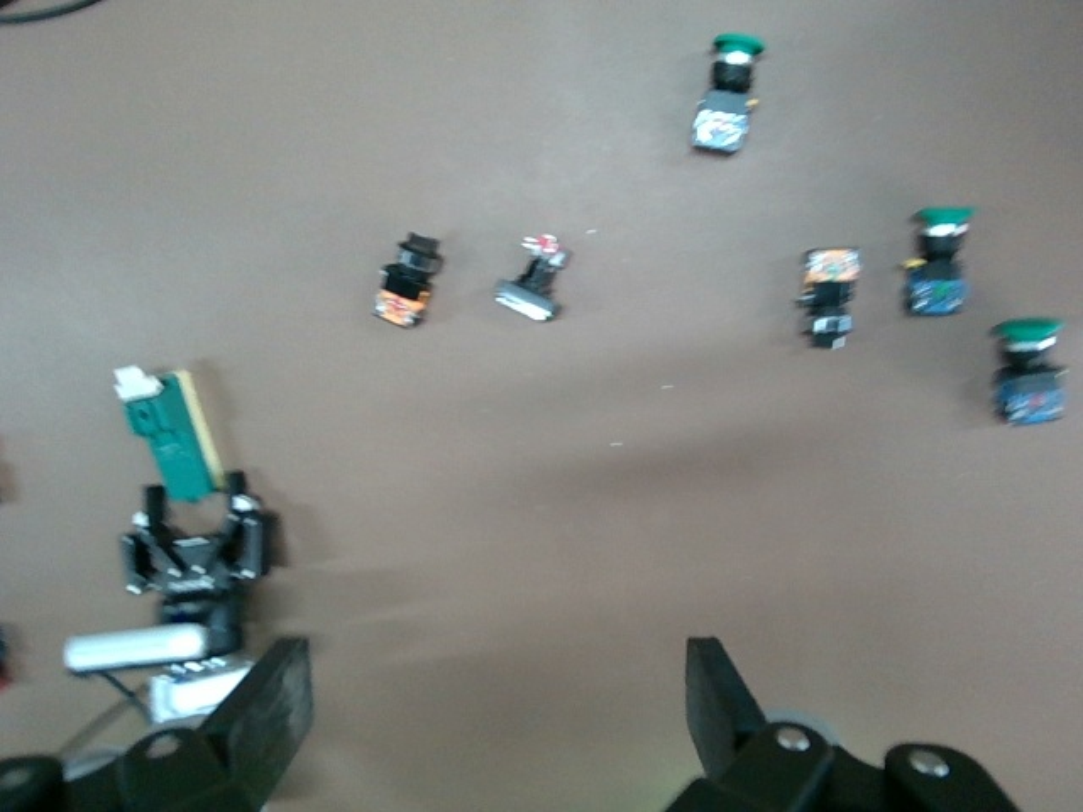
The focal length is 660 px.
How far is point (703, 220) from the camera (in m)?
0.522
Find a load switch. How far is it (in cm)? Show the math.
Pixel: (175, 437)
Opposite edges: (150, 374), (197, 501)
Size in pixels = √((197 - 150)² + (501 - 374)²) = 135 px
Real size ≈ 12.6 cm
Depth = focal length · real size / size in pixels = 660 · 12.6 / 135 = 61.6 cm
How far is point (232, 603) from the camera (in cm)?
61.0
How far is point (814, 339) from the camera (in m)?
0.518
